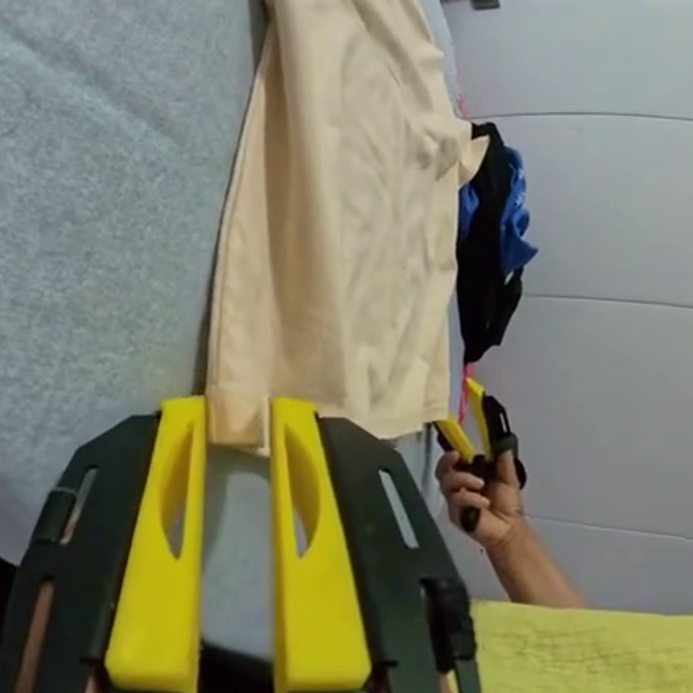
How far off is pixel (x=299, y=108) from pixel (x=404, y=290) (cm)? 31.4
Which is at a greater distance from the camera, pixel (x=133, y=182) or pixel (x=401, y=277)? pixel (x=401, y=277)
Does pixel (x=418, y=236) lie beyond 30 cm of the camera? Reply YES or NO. YES
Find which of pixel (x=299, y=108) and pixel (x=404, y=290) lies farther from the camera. pixel (x=404, y=290)
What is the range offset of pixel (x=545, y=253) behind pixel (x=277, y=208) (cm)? 114.4
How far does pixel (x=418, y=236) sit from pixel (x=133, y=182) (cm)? 50.6
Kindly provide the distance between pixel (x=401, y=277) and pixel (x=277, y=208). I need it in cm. 29.6
